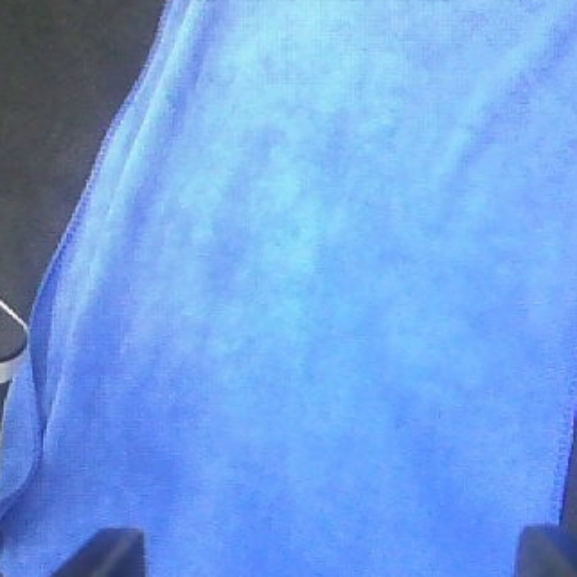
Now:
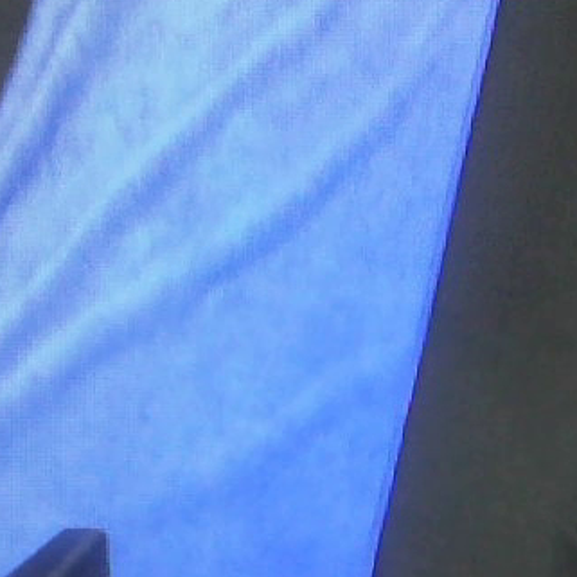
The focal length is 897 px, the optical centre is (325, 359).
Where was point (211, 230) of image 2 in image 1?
[368, 186]
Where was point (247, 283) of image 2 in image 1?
[408, 239]
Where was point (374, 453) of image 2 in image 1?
[551, 414]
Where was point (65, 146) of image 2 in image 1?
[218, 107]
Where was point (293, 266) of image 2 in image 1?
[456, 219]
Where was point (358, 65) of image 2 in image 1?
out of view
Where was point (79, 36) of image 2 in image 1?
out of view
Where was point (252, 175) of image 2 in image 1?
[409, 124]
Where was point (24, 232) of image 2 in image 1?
[183, 198]
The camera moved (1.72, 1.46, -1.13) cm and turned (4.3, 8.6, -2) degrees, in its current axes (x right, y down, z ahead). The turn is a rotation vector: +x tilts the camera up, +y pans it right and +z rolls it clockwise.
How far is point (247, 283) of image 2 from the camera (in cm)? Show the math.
In image 1: (408, 239)
Lens distortion: small
With the camera's turn undone = (408, 239) rotated by (-4.3, -8.6, 2) degrees = (276, 308)
Disparity in x = 276 - 247 = 29 px
Pixels from centre = 276 - 325 = -49 px
Depth = (focal length × move right - pixels from centre × move ahead) / disparity = (897 × 1.72 - (-49) × (-1.13)) / 29 = (1542.84 - 55.37) / 29 = 1487.47 / 29 = 51.3 cm
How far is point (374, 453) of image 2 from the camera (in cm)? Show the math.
In image 1: (551, 414)
Lens distortion: small
With the camera's turn undone = (551, 414) rotated by (-4.3, -8.6, 2) degrees = (410, 485)
Disparity in x = 410 - 374 = 36 px
Pixels from centre = 410 - 325 = 85 px
Depth = (focal length × move right - pixels from centre × move ahead) / disparity = (897 × 1.72 - 85 × (-1.13)) / 36 = (1542.84 - (-96.05)) / 36 = 1638.89 / 36 = 45.5 cm
